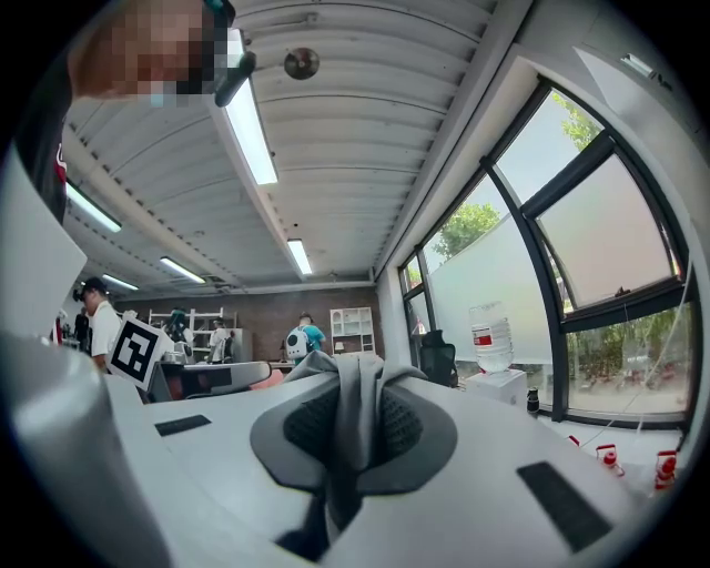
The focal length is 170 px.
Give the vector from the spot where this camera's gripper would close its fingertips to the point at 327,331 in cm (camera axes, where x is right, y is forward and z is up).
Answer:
(-82.5, 431.4, -115.0)

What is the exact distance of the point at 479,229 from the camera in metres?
1.569

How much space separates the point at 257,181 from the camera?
4.151 ft

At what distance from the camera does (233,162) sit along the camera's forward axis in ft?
3.765

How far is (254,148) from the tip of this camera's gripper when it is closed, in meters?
1.623

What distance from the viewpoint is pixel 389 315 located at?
12.659ft

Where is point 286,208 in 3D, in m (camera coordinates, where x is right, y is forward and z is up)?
(-1.021, 2.158, 1.121)

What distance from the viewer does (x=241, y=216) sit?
2147 millimetres

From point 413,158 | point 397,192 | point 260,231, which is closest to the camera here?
point 413,158

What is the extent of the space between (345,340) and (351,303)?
1.027 metres

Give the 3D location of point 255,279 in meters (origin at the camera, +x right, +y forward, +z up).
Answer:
(-2.990, 4.440, 0.225)

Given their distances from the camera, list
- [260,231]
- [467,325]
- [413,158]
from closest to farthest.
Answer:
1. [413,158]
2. [467,325]
3. [260,231]

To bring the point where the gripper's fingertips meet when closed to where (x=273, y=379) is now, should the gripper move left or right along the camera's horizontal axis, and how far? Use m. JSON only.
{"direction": "left", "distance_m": 1.029}

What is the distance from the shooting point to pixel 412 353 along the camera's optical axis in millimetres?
3362

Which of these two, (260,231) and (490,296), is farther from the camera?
(260,231)

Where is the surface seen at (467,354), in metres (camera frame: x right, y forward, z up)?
(1.407, 1.865, -0.875)

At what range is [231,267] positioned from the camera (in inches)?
142.69

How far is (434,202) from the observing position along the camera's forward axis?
6.150 feet

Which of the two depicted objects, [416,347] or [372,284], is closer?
[416,347]

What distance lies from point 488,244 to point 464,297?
0.732 m

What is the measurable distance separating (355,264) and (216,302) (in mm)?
4312

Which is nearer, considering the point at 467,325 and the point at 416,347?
the point at 467,325

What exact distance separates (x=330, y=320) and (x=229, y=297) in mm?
3128

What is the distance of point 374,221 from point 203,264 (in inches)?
151.58

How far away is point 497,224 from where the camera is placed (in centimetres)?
132.0

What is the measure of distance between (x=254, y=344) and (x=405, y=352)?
3.926m

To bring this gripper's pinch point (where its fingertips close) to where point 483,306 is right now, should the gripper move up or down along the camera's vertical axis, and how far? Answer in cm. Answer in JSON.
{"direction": "down", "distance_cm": 7.9}
